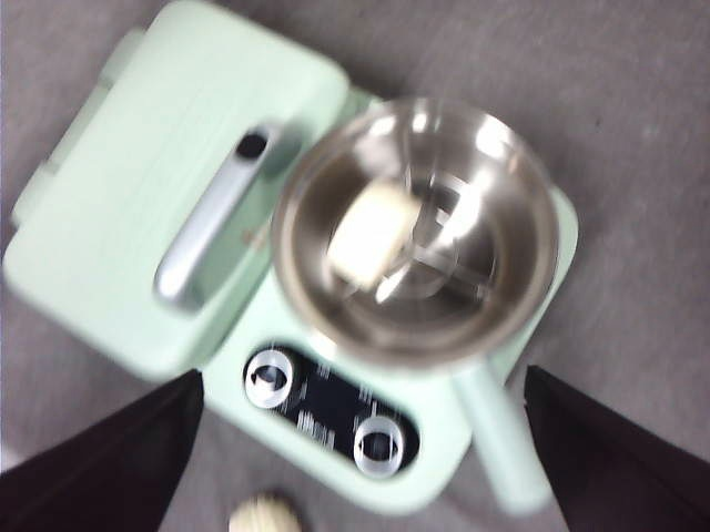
**Question:** Would a 20 millimetres slot accommodate the smooth cream cylindrical bun at pixel [378, 222] widthwise?
Options: Yes | No
**Answer:** No

**Question:** how long is the smooth cream cylindrical bun at pixel [378, 222]
Options: 8 millimetres | 16 millimetres | 66 millimetres | 32 millimetres
**Answer:** 66 millimetres

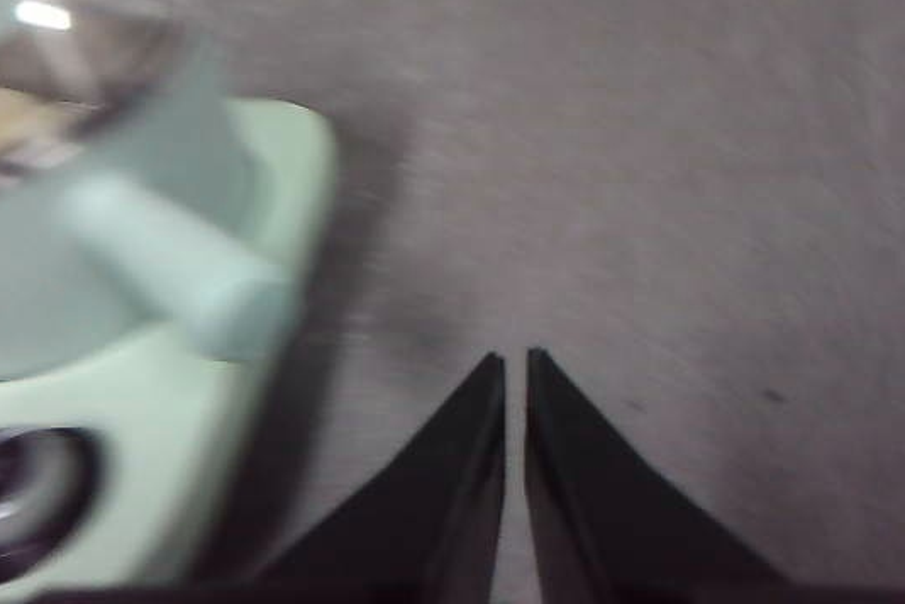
**Question:** Would a 70 millimetres slot accommodate the handle at pixel [233, 302] widthwise?
Options: No | Yes
**Answer:** Yes

